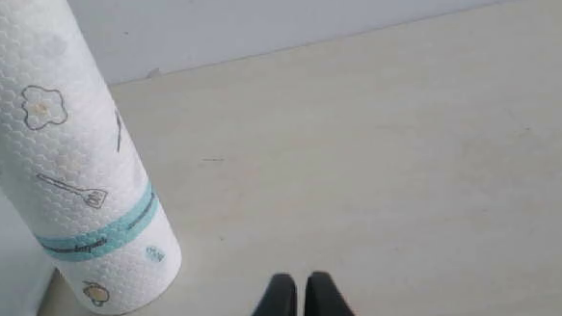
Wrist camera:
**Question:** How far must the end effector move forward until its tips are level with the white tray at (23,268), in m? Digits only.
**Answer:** 0.242

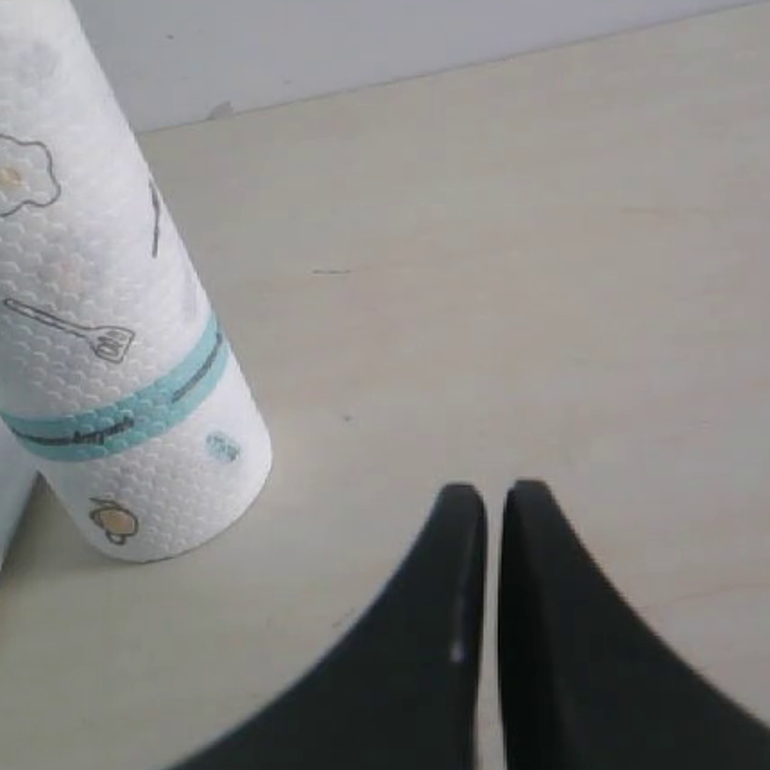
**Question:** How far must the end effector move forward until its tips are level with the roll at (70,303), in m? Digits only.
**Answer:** 0.158

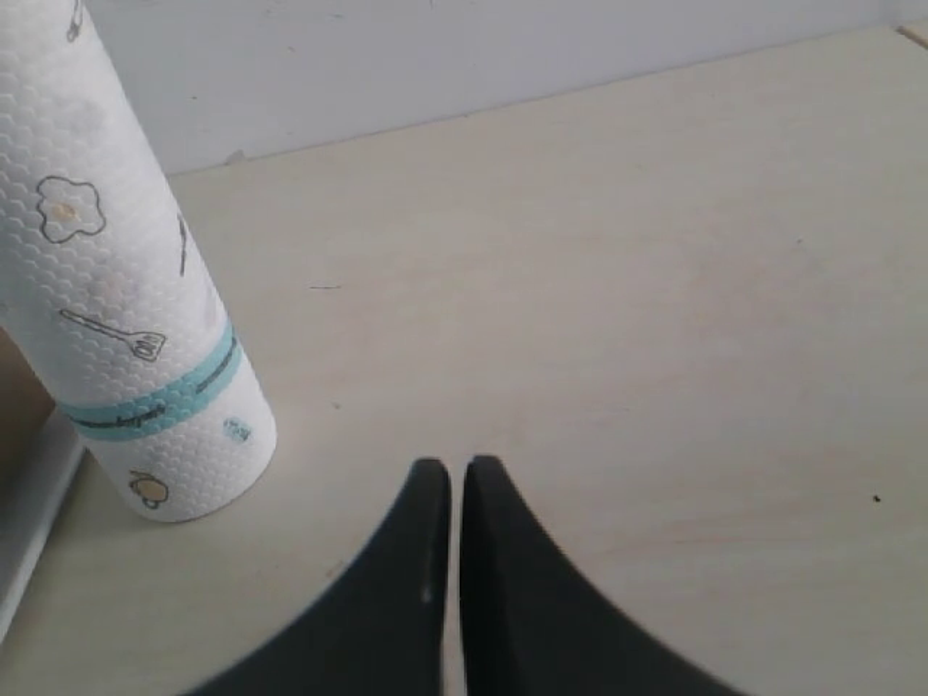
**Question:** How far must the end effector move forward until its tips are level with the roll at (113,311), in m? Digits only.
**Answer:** 0.158

